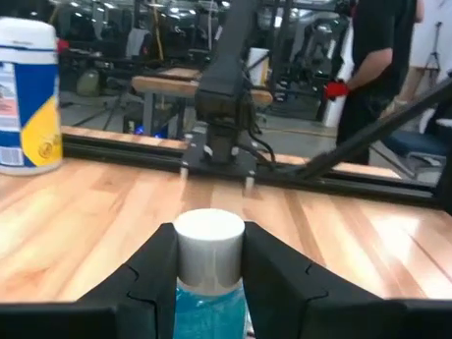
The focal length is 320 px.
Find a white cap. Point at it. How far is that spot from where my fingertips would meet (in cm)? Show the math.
Where the fingertips would meet: pixel (210, 235), depth ≈ 11.0 cm
White cap: pixel (208, 227), depth ≈ 9.9 cm
Ahead = object depth - fingertip depth = 9.9 - 11.0 = -1.1 cm
Right of the fingertips ≈ -0.1 cm
Down from the fingertips ≈ -0.4 cm
Distance = sqrt(ahead^2 + right^2 + down^2) = sqrt((-1.1)^2 + (-0.1)^2 + (-0.4)^2) = 1.2 cm
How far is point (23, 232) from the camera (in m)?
0.343
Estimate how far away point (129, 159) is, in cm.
55.3
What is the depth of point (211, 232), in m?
0.097
